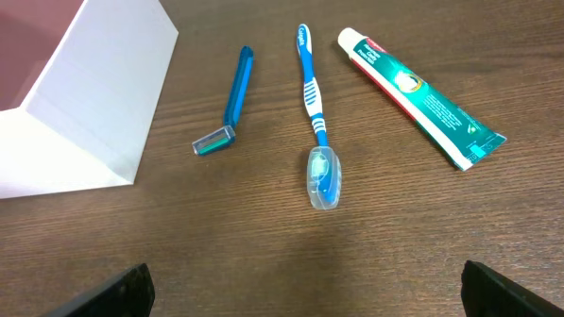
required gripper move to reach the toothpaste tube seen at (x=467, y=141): right by 10 centimetres, up by 1 centimetre and forward by 11 centimetres
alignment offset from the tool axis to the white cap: right by 4 centimetres and up by 7 centimetres
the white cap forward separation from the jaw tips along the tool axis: 19 centimetres
